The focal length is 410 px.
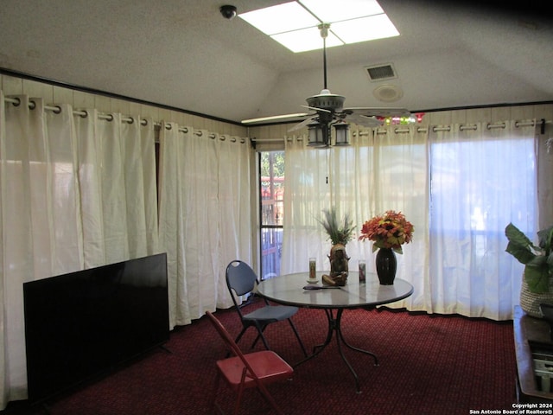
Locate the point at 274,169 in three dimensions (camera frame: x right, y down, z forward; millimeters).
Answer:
(-28, -495, 5398)

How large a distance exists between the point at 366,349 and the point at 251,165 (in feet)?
9.16

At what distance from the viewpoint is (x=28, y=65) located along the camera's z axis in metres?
2.82

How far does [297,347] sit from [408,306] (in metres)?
1.60

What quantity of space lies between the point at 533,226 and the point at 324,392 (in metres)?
2.73

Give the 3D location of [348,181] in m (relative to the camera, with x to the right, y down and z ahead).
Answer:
(0.85, -0.30, 4.80)

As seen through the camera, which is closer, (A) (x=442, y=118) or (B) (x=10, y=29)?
(B) (x=10, y=29)

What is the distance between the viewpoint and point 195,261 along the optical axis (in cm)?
432

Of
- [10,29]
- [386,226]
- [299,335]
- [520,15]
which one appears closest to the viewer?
[520,15]

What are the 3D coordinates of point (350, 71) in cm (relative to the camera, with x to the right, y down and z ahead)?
(74, -136, 410)

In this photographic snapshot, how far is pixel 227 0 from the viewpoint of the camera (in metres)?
2.65

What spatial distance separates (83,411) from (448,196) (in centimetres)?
385

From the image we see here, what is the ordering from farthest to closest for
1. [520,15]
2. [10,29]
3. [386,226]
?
[386,226], [10,29], [520,15]

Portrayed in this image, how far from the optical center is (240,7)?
2754 mm

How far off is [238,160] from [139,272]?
2088mm

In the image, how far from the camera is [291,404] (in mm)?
2732

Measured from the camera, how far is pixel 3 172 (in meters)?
2.69

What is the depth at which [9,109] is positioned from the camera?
278 centimetres

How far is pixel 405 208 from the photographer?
4559 millimetres

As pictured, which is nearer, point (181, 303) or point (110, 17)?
point (110, 17)

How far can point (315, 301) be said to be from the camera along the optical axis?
2797 millimetres

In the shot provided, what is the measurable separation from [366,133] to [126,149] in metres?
2.61

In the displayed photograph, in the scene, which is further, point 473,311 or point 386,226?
point 473,311
